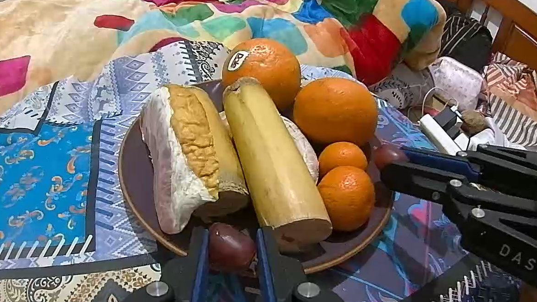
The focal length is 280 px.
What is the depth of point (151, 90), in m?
0.357
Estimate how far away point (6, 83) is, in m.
0.342
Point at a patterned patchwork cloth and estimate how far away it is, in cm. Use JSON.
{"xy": [355, 23], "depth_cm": 56.2}
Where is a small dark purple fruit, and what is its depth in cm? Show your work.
Location: (233, 250)
Edges: (232, 226), (232, 272)
Size in the image = 272 − 226 = 46 px
Actual size ≈ 2.0 cm
Depth = focal length × actual size / size in the image = 280 × 2.0 / 46 = 12.2 cm
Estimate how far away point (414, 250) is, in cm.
16.1
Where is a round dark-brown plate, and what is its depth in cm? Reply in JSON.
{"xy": [135, 165], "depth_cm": 17.8}
